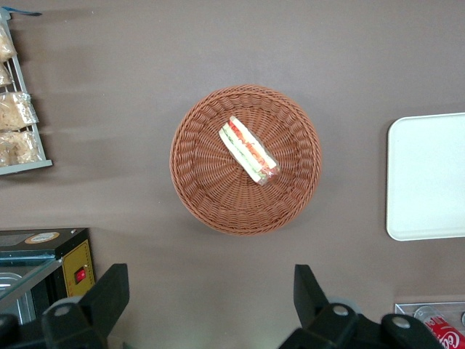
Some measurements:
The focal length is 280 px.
Could you tell me how far to the left or right the sandwich near (248, 152) is from the fingers? Measure in mm. Answer in JSON. Use signs: + is right. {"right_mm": 39}
How far apart sideways are the gripper tips and the basket near (196, 182), and in what direction? Measure in mm. Answer in JSON. Positive means right. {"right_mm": -65}
wrist cam says up or down from the tool axis for the sandwich near (248, 152)? Answer in JSON. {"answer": "up"}
